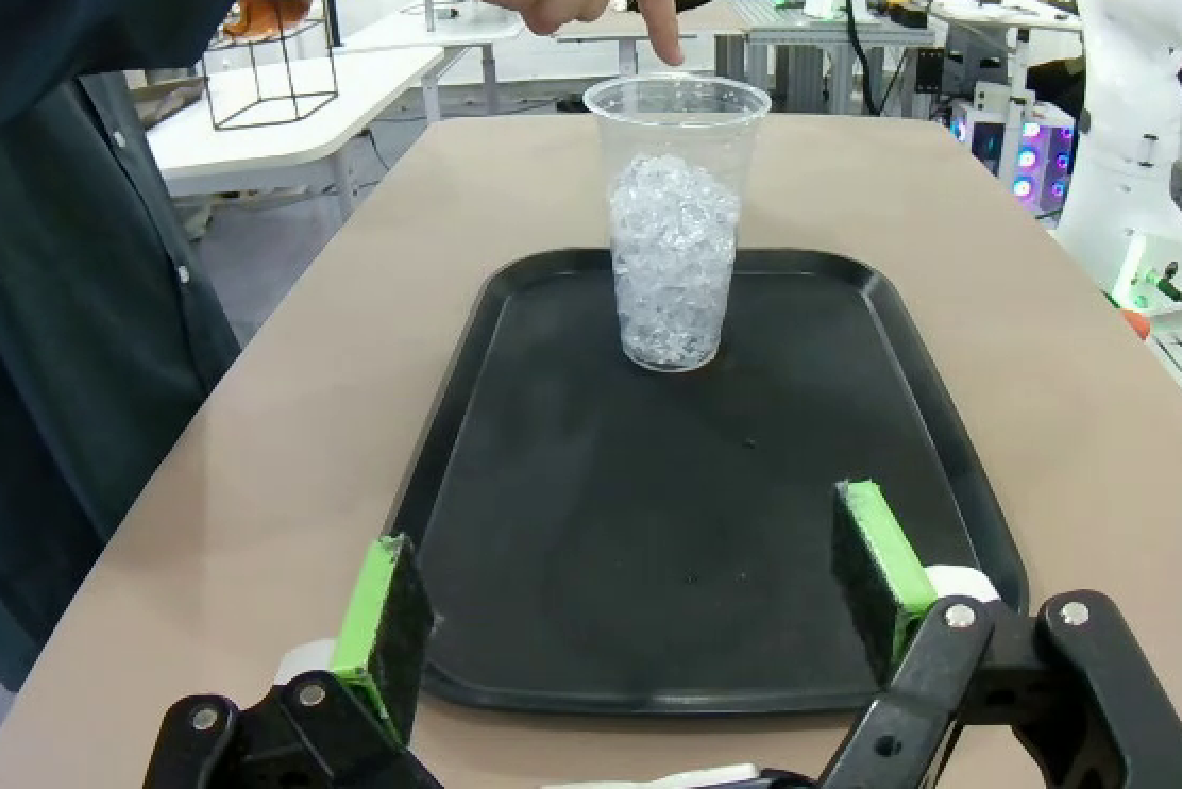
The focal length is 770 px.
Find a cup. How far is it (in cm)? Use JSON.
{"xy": [679, 130], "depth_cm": 34.1}
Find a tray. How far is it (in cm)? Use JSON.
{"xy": [619, 522], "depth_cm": 33.1}
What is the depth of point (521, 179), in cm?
68.8
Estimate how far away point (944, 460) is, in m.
0.346
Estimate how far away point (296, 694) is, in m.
0.092
